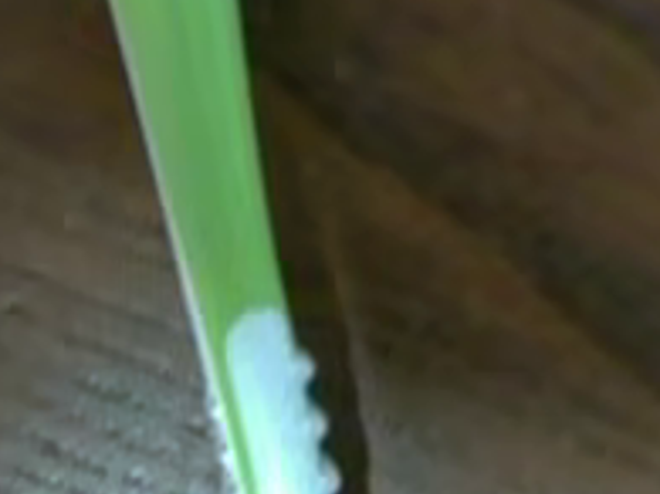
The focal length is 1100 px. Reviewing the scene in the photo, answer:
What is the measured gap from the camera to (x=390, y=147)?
8.7 centimetres

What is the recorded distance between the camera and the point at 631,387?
0.094 metres

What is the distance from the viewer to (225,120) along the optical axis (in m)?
0.078

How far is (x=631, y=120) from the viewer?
0.288ft

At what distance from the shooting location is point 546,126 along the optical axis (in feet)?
0.286

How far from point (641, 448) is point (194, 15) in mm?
52

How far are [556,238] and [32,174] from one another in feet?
0.136

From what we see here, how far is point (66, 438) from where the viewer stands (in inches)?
3.56

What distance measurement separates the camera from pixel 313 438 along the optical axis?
86 millimetres

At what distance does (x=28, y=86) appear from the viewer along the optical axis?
0.082 metres

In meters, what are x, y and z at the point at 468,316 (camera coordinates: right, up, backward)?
(0.011, -0.006, -0.091)

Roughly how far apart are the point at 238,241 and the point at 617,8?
0.033 meters

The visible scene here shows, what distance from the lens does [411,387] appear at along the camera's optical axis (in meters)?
0.092

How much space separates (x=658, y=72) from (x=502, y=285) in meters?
0.020

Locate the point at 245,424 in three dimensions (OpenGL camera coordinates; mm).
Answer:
(-7, -14, -84)

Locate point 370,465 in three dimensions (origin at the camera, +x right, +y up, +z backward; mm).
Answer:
(3, -19, -94)

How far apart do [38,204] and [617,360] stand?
0.049 m

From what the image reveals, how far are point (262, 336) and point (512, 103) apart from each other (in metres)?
0.026
